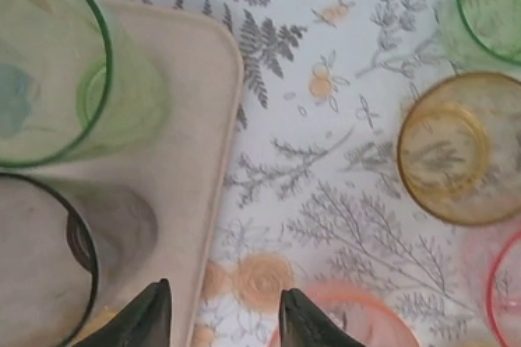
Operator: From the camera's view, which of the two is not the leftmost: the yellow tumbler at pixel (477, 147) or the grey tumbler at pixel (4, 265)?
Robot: the yellow tumbler
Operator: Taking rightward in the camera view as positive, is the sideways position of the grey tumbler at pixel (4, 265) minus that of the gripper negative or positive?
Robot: negative
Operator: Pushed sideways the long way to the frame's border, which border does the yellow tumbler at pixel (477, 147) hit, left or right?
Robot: left
